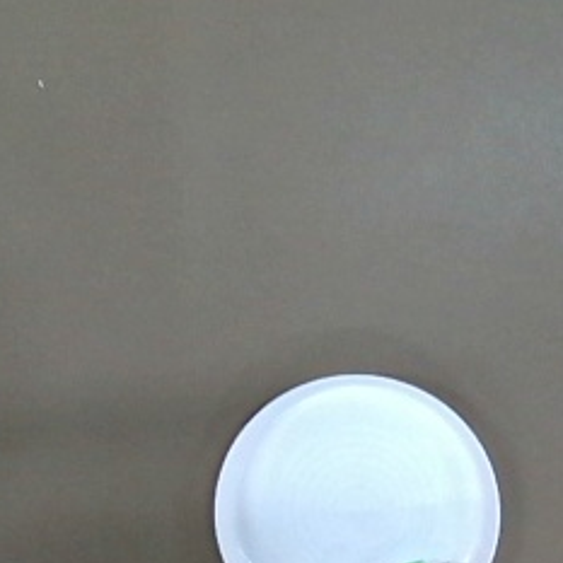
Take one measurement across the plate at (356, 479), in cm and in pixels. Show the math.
Physical span ≈ 18.3 cm
Edges: (216, 513), (498, 513)
Apparent span = 498 - 216 = 282 px
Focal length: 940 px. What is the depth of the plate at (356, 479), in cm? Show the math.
Depth = focal length * physical span / apparent span = 940 * 18.3 / 282 = 61.0 cm
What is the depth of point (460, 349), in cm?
60.5
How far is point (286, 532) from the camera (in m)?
0.619
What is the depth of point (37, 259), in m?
0.603
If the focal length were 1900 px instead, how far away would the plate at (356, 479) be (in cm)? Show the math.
Depth = focal length * physical span / apparent span = 1900 * 18.3 / 282 = 123.3 cm
